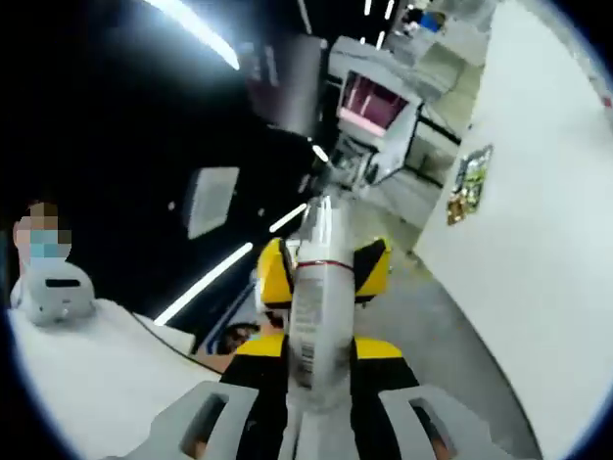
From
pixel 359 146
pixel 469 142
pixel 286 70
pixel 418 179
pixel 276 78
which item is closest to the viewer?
pixel 469 142

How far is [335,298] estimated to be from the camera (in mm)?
92

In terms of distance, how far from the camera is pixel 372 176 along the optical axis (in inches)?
29.73

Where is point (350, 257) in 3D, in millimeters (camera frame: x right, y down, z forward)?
(22, 14, 102)

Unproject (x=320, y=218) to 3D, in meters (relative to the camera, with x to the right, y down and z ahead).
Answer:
(0.007, -0.006, 0.108)

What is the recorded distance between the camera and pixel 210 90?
1738 millimetres

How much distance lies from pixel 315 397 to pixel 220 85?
2.672 meters

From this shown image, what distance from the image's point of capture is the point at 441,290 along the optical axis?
11.85 inches

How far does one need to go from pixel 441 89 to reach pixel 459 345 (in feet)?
11.944

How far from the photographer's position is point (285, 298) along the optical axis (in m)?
0.109

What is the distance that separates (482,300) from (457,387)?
11.8 cm

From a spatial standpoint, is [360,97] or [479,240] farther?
[360,97]

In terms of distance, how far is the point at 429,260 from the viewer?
37.6 cm

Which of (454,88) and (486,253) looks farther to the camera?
(454,88)

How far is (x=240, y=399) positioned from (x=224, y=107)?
9.059 feet

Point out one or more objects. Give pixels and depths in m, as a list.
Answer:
- packet (471, 183): 0.303 m

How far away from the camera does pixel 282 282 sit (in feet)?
0.322

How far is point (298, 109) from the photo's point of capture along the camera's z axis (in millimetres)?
739
